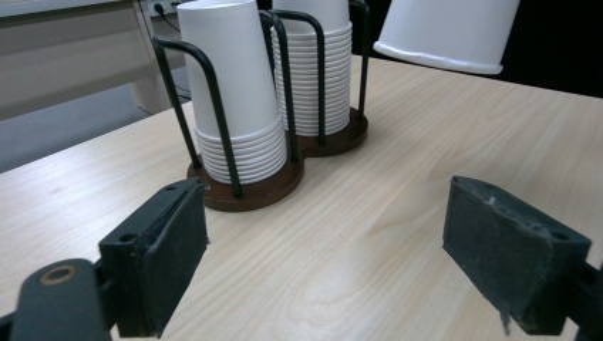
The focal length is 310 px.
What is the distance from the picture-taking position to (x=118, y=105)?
2.044 meters

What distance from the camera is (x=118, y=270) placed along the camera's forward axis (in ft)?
0.201

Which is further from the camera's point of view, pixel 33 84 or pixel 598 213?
pixel 33 84

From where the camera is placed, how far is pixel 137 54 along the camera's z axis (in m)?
1.451

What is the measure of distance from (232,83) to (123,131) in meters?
0.238

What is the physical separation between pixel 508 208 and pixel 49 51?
1.625 m

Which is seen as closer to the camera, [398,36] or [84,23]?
[398,36]

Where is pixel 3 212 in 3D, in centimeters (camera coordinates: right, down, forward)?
(-25.5, 3.5, 26.3)

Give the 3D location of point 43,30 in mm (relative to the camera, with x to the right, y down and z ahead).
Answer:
(-993, -541, 1178)

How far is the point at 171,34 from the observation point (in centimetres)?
154.1

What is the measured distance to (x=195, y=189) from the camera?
0.280 ft

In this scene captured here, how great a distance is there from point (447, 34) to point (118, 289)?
0.575 ft

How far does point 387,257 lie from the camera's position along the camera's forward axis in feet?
0.664

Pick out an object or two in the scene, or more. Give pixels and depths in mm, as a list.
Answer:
- held cup [447, 31]: 158 mm
- stacks [229, 85]: 213 mm

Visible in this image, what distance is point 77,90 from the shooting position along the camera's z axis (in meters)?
1.332

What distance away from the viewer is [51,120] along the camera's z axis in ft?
6.379

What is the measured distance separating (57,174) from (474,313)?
376 millimetres

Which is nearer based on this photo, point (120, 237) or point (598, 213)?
point (120, 237)
